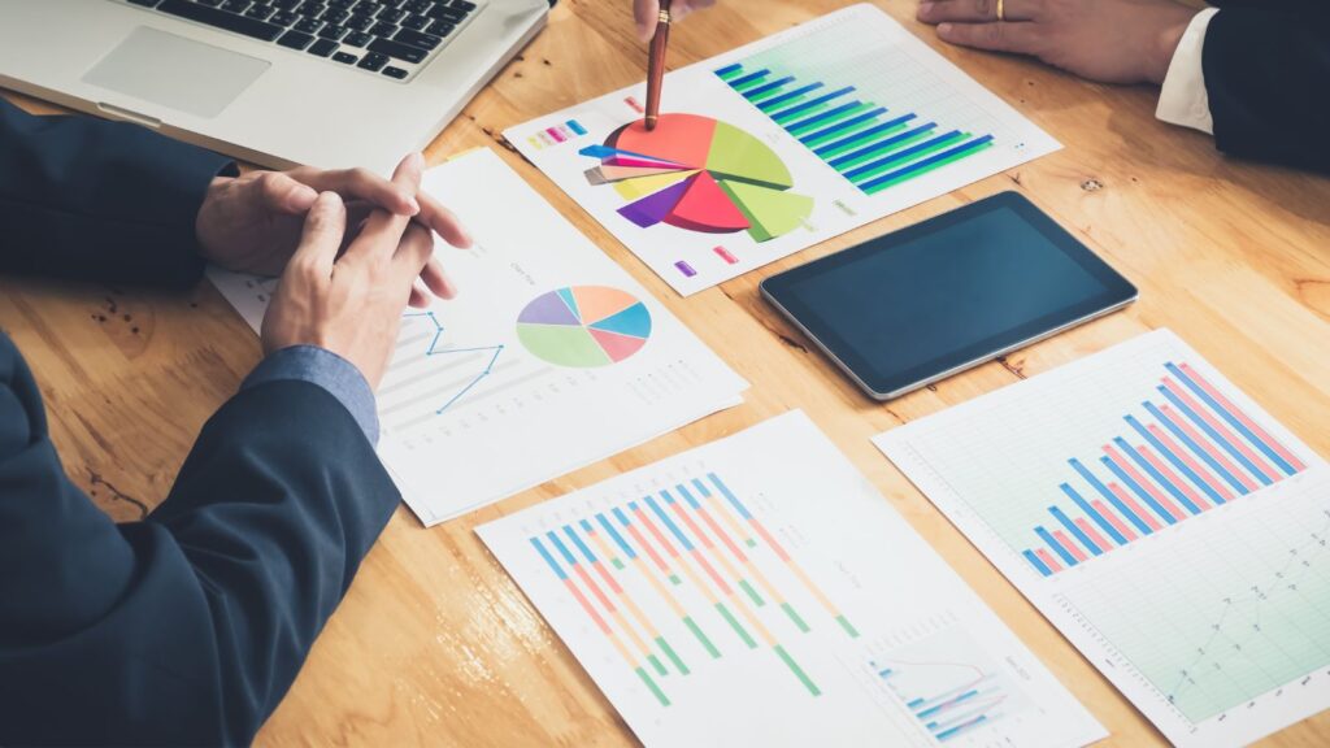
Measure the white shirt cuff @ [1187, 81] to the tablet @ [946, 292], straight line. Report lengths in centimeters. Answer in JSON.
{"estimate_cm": 26.7}
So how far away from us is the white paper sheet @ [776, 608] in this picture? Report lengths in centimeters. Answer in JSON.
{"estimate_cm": 109.8}
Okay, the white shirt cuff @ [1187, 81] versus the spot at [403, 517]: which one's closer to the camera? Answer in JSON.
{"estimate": "spot at [403, 517]"}
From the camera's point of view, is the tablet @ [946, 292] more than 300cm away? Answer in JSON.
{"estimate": false}
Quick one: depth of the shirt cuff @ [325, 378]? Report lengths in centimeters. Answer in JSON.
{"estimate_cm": 113.1}
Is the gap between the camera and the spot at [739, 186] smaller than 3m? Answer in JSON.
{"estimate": true}
